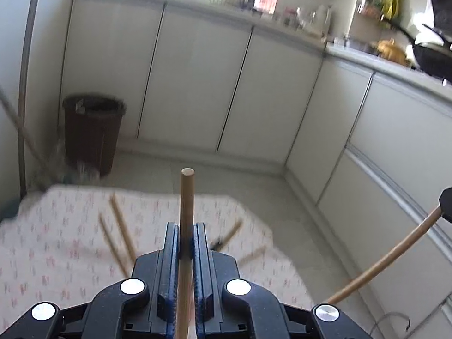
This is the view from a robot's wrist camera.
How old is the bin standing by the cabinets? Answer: I can't tell the bin's age from a photo.
What would you say the width of the white cabinets @ [192, 81] is in m? Round it. Answer: 0.39m.
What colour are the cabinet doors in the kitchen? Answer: The cabinet doors are white or off-white.
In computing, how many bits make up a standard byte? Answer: Eight bits
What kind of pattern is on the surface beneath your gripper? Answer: Small reddish marks on a pale background
